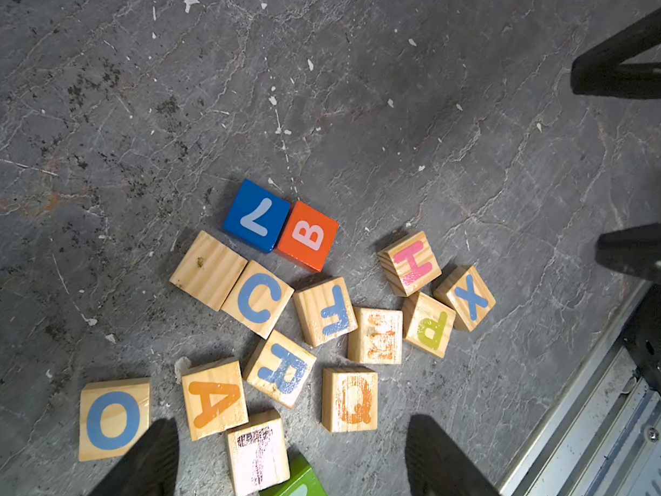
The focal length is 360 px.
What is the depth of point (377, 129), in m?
0.248
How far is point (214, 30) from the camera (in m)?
0.220
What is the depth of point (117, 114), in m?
0.198
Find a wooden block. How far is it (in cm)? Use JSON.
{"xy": [209, 270], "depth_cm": 18.9}
